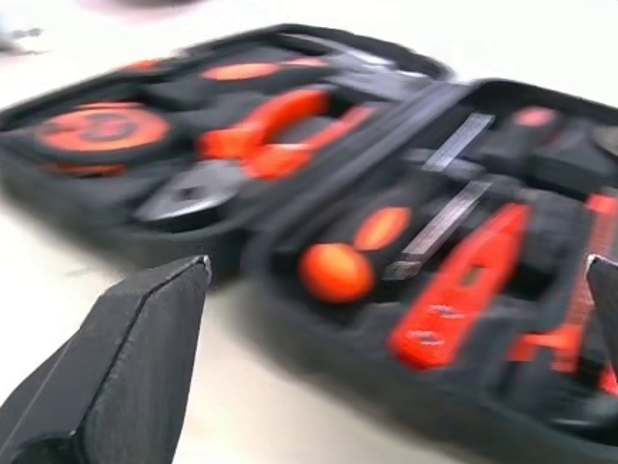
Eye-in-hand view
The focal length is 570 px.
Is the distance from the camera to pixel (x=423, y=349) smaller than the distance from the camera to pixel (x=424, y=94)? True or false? True
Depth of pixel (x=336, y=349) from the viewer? About 16.5 cm
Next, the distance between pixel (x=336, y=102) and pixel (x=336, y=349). About 17.9 cm
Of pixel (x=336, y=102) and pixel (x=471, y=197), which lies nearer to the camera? Pixel (x=471, y=197)
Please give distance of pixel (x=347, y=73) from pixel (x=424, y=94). About 5.0 cm
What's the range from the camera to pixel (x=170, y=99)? About 28.6 cm
